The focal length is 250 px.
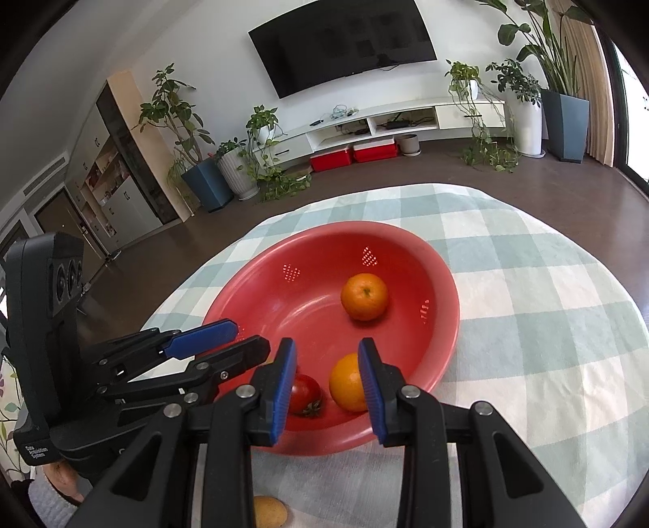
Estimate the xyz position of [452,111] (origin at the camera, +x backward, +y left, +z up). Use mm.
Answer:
(-1219, -850, 1143)

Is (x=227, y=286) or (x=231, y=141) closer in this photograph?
(x=227, y=286)

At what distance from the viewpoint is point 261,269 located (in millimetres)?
233

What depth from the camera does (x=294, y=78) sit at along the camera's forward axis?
1532mm

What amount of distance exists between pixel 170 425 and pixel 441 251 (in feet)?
0.853

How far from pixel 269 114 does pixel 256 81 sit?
1.272 feet

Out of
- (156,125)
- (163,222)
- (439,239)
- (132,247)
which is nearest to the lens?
(439,239)

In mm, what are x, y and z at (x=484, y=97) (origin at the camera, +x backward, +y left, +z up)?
(-1084, -1093, 1268)

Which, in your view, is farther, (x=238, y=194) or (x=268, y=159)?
(x=238, y=194)

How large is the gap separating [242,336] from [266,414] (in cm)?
15.0

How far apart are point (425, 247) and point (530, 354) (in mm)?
117

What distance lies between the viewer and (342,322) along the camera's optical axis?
22.1 centimetres

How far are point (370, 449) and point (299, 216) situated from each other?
0.351 metres

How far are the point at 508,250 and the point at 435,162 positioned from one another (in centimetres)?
163.0

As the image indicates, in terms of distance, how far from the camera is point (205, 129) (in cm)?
198.6

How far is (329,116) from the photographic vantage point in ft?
5.843

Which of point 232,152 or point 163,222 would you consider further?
point 163,222

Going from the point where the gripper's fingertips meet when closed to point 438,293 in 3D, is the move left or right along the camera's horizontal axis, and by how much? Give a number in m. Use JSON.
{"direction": "right", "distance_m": 0.068}

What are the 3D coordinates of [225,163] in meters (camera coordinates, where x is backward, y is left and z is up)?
(-1.948, 0.910, 1.075)

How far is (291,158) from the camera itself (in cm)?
184.7

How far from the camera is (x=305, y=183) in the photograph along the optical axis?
1864mm

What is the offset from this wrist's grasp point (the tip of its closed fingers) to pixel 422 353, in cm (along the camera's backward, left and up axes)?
(-0.3, -5.5, -0.5)

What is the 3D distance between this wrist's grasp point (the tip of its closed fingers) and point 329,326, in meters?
0.094

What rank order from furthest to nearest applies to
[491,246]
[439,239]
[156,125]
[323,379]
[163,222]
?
[163,222] → [156,125] → [439,239] → [491,246] → [323,379]

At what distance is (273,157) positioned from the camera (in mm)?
1867

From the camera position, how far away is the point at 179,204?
2.600 metres

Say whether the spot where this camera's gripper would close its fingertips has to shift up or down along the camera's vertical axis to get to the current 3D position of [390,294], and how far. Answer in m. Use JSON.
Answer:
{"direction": "up", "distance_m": 0.026}
